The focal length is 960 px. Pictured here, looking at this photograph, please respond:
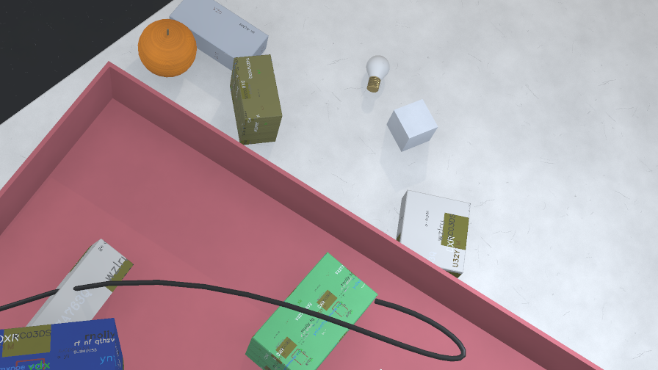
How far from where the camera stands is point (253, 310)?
0.99m

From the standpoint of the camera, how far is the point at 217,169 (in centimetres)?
104.5

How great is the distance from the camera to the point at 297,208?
1029mm

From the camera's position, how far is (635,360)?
104.6 centimetres

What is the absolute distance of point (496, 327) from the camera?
1.00m

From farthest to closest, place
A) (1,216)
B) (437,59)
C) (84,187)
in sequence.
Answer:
1. (437,59)
2. (84,187)
3. (1,216)

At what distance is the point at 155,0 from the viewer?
182.4 centimetres

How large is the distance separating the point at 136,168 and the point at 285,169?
16.1cm

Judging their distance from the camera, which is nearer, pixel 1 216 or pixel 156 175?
pixel 1 216

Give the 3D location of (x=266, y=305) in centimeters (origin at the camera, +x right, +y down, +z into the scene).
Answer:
(-6.4, 12.5, 99.8)

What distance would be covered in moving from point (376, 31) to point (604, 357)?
1.488 ft

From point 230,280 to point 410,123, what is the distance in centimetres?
26.2

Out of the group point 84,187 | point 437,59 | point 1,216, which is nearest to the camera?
point 1,216

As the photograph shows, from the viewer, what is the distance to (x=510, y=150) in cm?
111.7

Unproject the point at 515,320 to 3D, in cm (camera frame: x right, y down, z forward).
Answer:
(18.6, 13.5, 96.2)

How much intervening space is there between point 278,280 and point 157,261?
0.13 metres

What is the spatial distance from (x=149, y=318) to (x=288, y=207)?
0.19 metres

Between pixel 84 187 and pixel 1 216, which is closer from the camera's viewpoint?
pixel 1 216

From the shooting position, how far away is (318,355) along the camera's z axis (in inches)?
35.74

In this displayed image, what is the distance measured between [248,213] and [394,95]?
0.750 ft

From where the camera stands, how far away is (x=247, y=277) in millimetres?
1006

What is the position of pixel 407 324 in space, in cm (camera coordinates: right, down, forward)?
(8.3, 14.7, 101.6)
